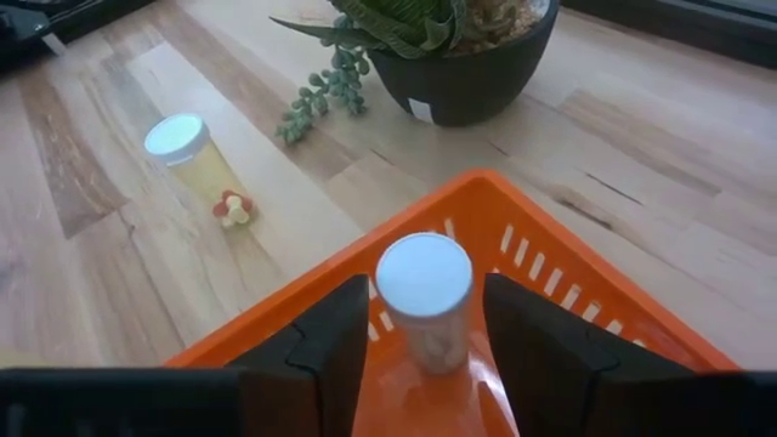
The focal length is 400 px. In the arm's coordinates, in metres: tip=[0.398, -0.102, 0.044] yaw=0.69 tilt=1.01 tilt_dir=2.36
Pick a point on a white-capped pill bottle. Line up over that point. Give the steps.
White-capped pill bottle: pixel (424, 285)
Going straight down, the gripper lands at: (427, 287)
Gap right in the image ≈ -0.001 m
Gap up in the image ≈ -0.001 m
Image right, in the arm's axes = (cos(yaw), sin(yaw)) = (cos(0.69), sin(0.69)) = (0.771, 0.637)
Image up, in the arm's axes = (-sin(yaw), cos(yaw)) = (-0.637, 0.771)
Move = gap right × image right + gap up × image up = -0.001 × (0.771, 0.637) + (-0.001) × (-0.637, 0.771) = (0.000, -0.001) m
Target = tip + move = (0.398, -0.102) + (0.000, -0.001) = (0.398, -0.103) m
Distance to move = √(0.000² + (-0.001)²) = 0.001 m
Already lined up (within 0.02 m)? 0.001 < 0.02, so yes
